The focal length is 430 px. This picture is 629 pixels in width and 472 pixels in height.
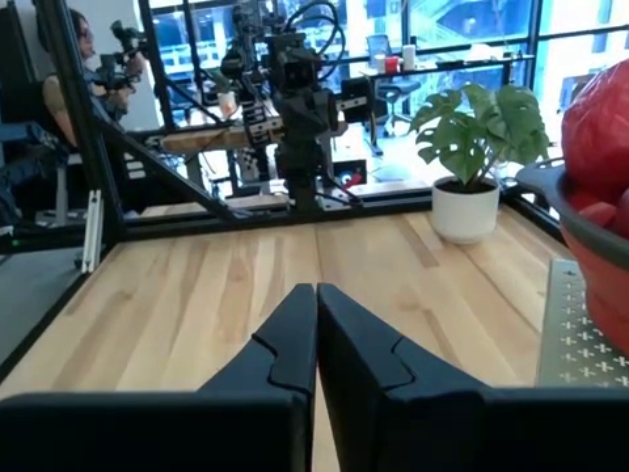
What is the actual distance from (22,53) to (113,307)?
10.700 ft

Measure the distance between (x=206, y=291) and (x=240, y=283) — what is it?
0.162 feet

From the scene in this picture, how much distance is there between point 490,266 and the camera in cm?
59.9

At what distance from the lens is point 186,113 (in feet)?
6.893

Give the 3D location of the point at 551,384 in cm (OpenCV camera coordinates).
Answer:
(12.0, 7.6, 22.6)

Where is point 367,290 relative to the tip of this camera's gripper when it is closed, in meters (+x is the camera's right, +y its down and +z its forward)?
(0.066, 0.054, 0.460)

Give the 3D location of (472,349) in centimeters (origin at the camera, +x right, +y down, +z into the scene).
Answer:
(16.1, 11.7, 45.3)

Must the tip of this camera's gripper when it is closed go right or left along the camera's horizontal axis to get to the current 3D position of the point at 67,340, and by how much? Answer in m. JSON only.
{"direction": "left", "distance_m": 0.312}

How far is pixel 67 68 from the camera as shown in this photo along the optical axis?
65.2 cm

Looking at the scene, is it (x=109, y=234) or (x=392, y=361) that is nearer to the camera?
(x=392, y=361)

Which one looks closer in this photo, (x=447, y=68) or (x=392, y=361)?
(x=392, y=361)

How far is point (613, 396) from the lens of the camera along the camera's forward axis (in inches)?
1.49

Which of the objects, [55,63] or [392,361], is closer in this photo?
[392,361]

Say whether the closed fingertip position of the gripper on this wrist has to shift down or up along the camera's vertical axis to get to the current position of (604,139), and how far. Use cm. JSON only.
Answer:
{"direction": "up", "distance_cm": 6.7}

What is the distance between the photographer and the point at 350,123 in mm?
633

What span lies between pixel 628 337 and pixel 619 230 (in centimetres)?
6.0

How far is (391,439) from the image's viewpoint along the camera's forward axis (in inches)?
2.28

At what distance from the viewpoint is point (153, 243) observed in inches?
30.41

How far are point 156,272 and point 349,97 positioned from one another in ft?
1.298

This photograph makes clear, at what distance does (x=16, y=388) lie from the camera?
0.436m

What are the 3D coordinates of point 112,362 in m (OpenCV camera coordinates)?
(-0.230, 0.143, 0.467)

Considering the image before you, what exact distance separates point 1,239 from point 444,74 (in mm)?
4563

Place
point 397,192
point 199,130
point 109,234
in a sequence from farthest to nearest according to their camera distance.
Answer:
point 199,130, point 397,192, point 109,234

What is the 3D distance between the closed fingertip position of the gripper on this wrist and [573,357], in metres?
0.195

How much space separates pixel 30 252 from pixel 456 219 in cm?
76.9

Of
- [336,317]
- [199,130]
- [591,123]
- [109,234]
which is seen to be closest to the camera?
[336,317]

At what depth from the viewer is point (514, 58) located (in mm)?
4501
